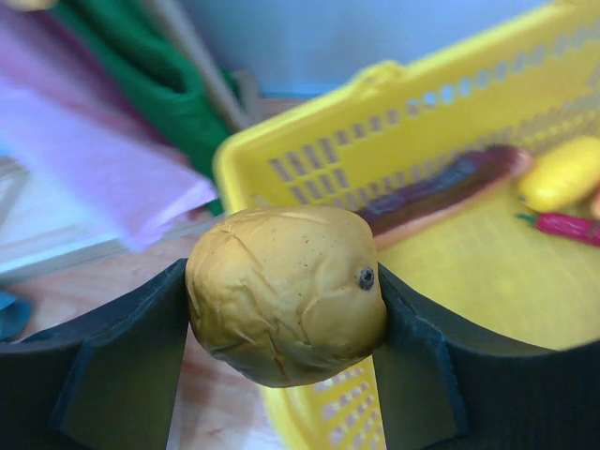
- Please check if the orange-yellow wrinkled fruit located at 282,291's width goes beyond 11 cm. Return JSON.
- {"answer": false}
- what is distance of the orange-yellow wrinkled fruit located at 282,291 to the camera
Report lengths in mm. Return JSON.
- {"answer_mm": 103}
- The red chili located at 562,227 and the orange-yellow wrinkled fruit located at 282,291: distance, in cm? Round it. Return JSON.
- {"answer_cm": 43}
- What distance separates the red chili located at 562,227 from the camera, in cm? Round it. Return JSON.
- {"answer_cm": 41}
